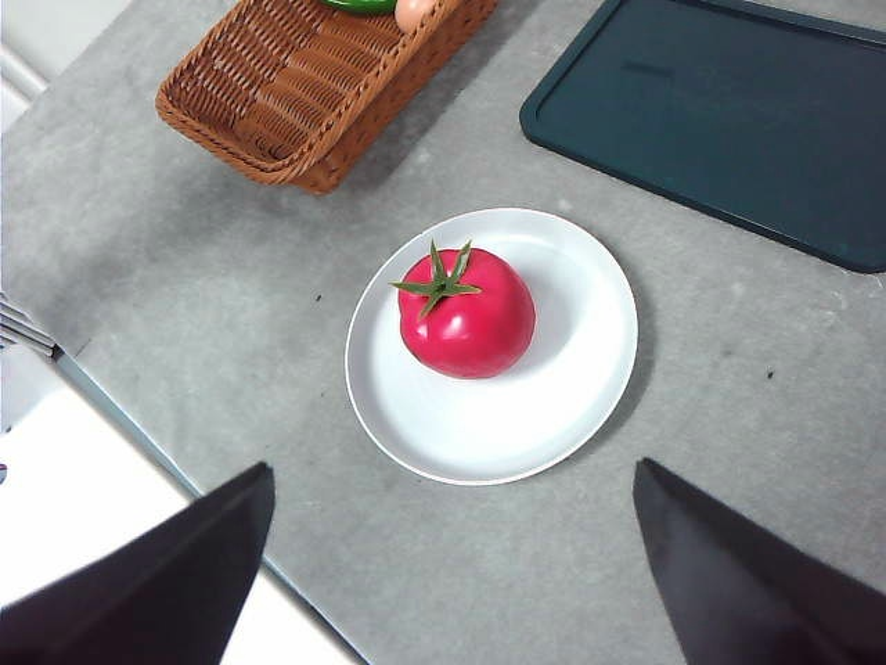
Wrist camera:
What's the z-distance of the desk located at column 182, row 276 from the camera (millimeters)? It's roughly 513 mm from the lens.
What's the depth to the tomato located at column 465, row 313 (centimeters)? I'd estimate 34.2 cm.
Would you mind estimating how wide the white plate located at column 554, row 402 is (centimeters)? Close to 18.6 cm.
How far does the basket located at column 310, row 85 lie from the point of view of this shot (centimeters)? Approximately 55.4 cm.
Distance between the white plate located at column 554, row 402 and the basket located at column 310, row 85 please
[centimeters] Estimated: 36.9 cm.
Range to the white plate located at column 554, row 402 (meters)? Its depth is about 0.370 m.
